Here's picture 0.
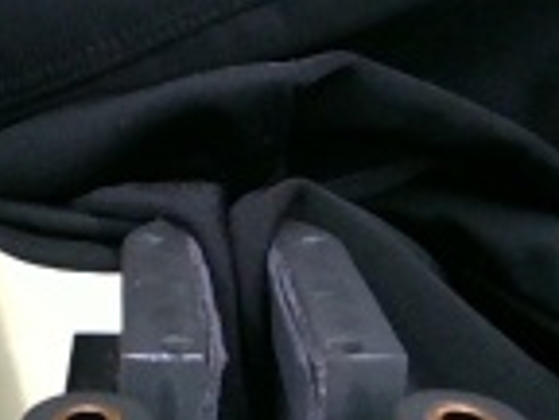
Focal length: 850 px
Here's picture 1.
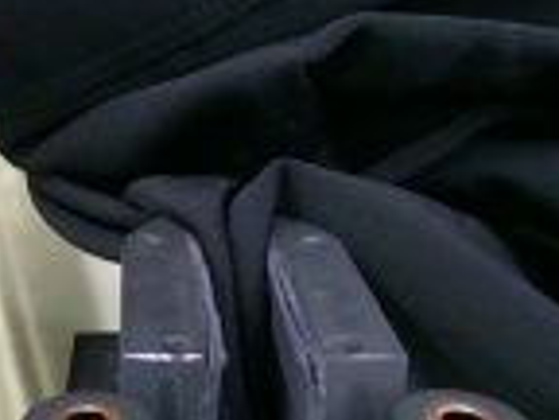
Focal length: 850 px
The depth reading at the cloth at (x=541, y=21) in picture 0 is 13.2 centimeters.
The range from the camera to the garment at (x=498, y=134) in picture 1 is 12.7 centimeters.
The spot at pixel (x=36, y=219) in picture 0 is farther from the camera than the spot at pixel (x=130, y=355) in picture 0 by 3.8 centimeters.
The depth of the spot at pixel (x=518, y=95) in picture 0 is 13.9 centimeters.
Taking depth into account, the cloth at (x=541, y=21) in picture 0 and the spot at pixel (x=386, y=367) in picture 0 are 7.5 centimeters apart.
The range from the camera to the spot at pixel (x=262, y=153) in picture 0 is 11.6 centimeters.
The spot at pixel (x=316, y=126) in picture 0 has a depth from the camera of 12.0 centimeters.
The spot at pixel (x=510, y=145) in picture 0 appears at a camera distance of 12.2 centimeters.
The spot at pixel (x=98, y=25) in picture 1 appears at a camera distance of 11.0 centimeters.
